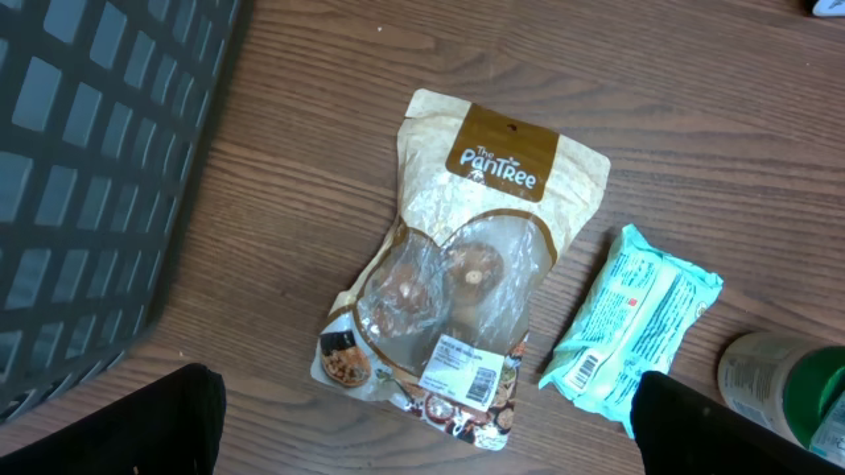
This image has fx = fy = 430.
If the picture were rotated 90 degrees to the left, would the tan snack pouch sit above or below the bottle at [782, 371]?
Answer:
below
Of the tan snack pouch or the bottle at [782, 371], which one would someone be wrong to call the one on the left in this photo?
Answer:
the bottle
